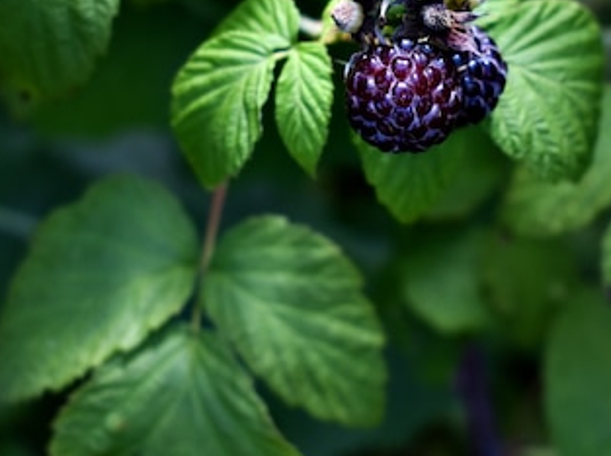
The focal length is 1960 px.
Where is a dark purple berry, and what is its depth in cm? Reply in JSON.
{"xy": [403, 96], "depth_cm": 22.9}
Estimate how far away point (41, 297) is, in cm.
28.0
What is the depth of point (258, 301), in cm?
27.3
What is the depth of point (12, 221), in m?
0.368
